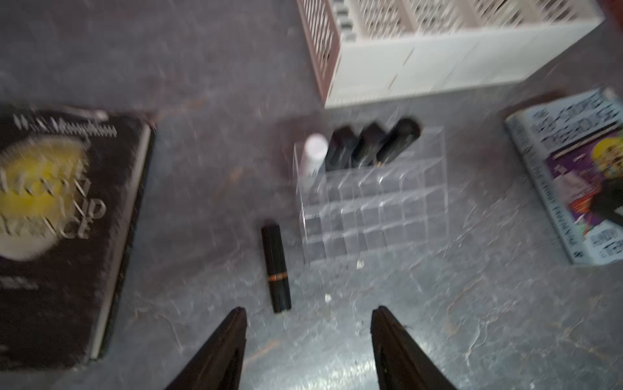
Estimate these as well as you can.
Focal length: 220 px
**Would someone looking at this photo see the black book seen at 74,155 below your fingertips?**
No.

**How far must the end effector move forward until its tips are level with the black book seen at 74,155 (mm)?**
145 millimeters or so.

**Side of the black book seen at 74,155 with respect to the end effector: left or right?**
That's left.

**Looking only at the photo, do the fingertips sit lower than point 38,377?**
No.

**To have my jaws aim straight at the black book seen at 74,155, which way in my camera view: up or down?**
That's a move up.

